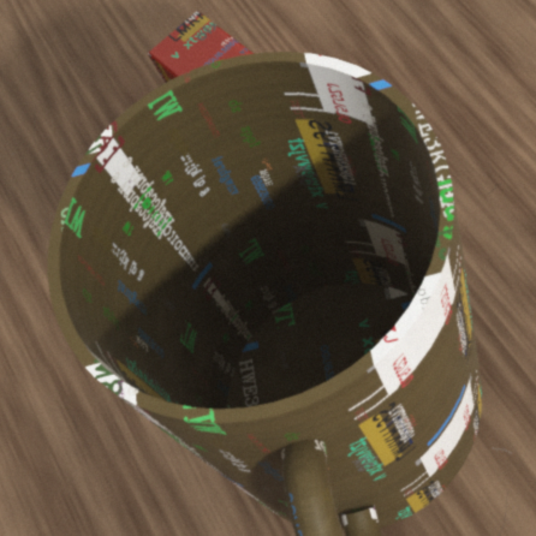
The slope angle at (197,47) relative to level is 0°.
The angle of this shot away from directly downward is 31°.
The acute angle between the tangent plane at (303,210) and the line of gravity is 2°.
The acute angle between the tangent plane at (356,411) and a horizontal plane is 89°.
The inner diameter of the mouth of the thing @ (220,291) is 9 cm.
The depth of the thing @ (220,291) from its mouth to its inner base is 12 cm.
